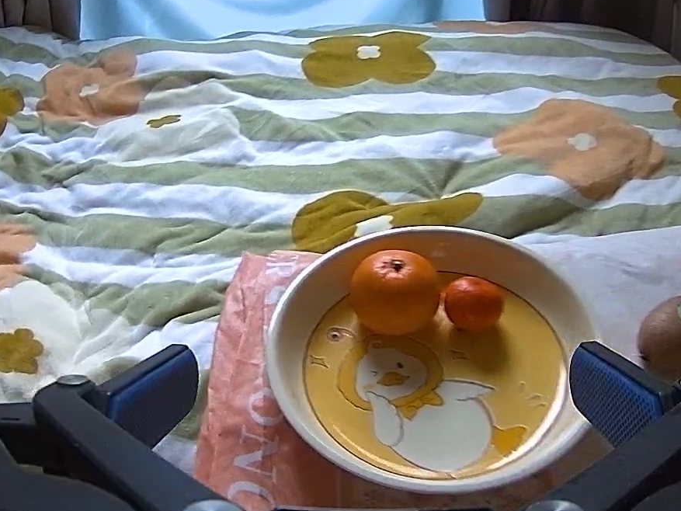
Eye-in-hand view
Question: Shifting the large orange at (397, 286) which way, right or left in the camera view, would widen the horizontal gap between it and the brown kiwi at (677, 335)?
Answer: left

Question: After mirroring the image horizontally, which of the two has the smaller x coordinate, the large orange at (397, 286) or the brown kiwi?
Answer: the brown kiwi

